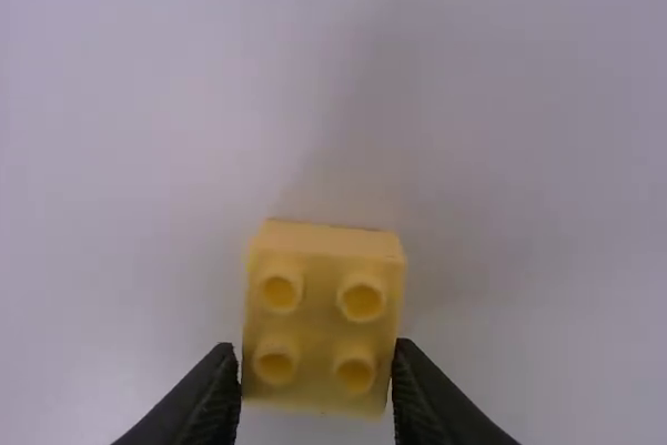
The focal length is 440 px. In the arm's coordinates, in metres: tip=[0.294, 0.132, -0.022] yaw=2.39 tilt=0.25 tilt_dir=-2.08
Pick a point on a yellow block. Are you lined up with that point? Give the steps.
Yellow block: pixel (326, 316)
Spot straight below the gripper: (316, 365)
Error right in the image ≈ 0.003 m
Error up in the image ≈ 0.015 m
Image right, in the arm's axes = (cos(yaw), sin(yaw)) = (cos(2.39), sin(2.39)) = (-0.731, 0.683)
Image up, in the arm's axes = (-sin(yaw), cos(yaw)) = (-0.683, -0.731)
Move = error right · image right + error up · image up = 0.003 · (-0.731, 0.683) + 0.015 · (-0.683, -0.731) = (-0.012, -0.009) m
Goal = tip + move = (0.294, 0.132) + (-0.012, -0.009) = (0.282, 0.123) m
Length of the move = √((-0.012)² + (-0.009)²) = 0.015 m
Lined up (within 0.02 m)? 0.015 < 0.02, so yes
